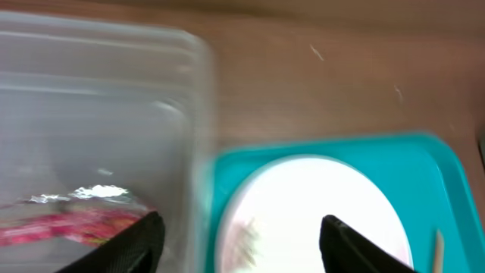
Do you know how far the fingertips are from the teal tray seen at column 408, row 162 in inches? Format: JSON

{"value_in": 10.9}

